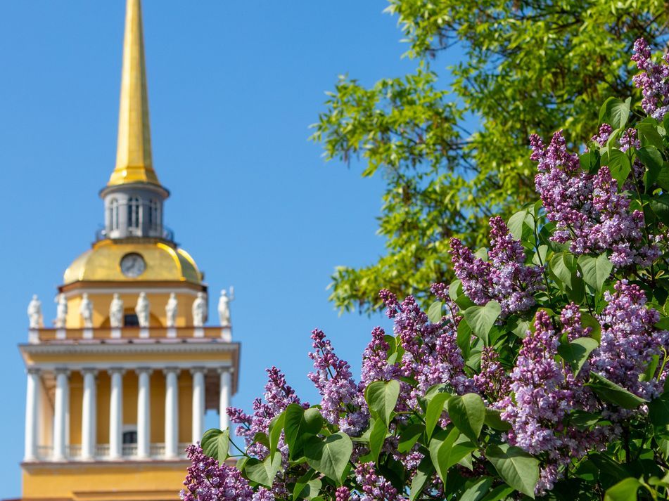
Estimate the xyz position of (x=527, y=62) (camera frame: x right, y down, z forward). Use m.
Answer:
(1.65, -1.60, 11.19)

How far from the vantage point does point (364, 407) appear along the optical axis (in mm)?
3657

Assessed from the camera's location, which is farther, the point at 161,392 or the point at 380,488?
the point at 161,392

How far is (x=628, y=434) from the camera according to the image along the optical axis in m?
3.15

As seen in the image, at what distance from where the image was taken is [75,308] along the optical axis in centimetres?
5033

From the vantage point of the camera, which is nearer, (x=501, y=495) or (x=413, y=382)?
(x=501, y=495)

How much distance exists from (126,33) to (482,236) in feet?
163

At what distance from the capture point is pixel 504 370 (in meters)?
3.53

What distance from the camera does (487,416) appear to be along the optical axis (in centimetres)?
304

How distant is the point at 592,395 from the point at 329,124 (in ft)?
34.3

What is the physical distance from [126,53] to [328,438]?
55.4 m

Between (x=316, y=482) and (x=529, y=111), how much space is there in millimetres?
8003

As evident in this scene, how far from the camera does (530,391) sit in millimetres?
2947

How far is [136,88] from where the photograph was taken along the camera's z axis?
186ft

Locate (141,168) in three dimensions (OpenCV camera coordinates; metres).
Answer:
(-8.06, -3.40, 54.88)

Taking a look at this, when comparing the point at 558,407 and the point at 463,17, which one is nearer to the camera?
the point at 558,407

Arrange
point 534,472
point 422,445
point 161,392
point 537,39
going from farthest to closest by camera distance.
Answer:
1. point 161,392
2. point 537,39
3. point 422,445
4. point 534,472

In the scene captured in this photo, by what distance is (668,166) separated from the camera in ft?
13.2

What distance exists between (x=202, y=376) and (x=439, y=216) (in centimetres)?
3622

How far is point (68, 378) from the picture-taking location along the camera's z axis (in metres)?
47.7

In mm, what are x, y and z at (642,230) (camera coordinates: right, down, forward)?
(917, -59, 3888)

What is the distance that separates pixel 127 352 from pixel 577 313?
45402 millimetres

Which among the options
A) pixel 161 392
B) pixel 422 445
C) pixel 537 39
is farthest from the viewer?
pixel 161 392
